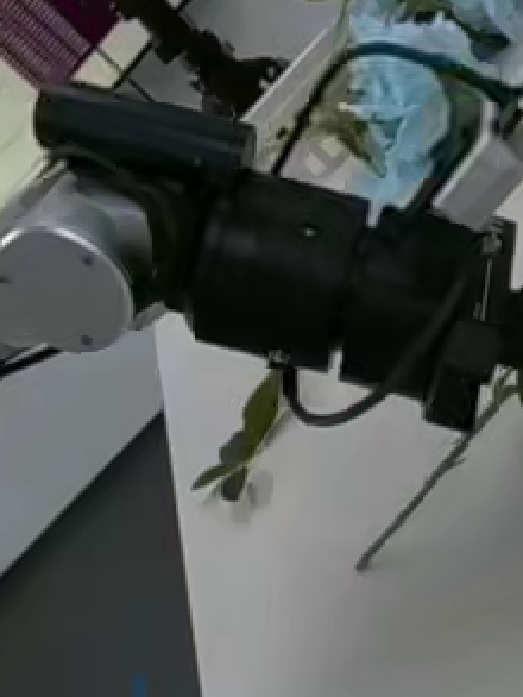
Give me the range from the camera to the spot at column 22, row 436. around 287.7 centimeters
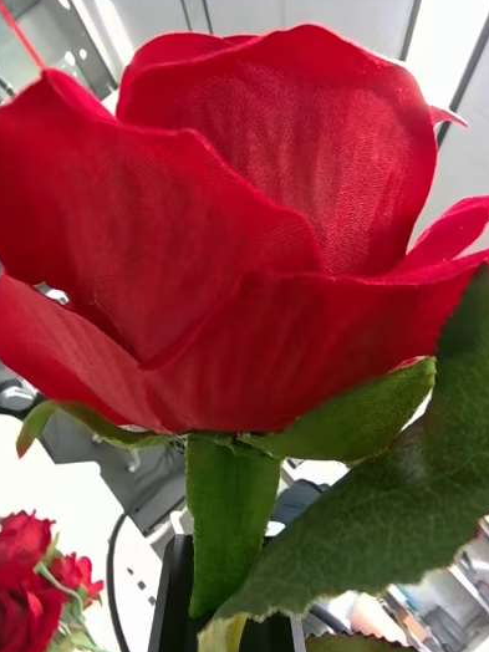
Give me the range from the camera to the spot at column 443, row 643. around 468.0 centimeters
